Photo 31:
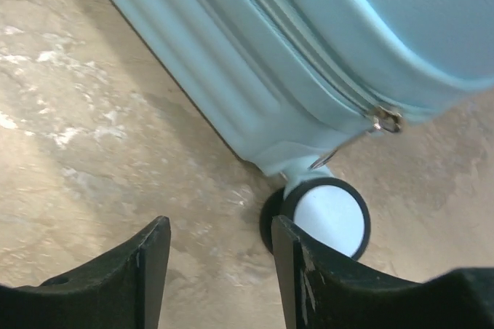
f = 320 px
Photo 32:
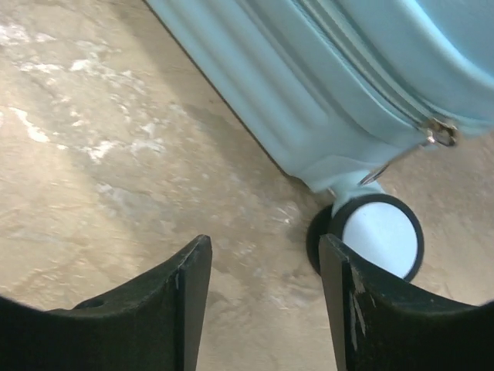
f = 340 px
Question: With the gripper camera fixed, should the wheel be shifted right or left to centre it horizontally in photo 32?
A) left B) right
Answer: A

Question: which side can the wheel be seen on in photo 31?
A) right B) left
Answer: A

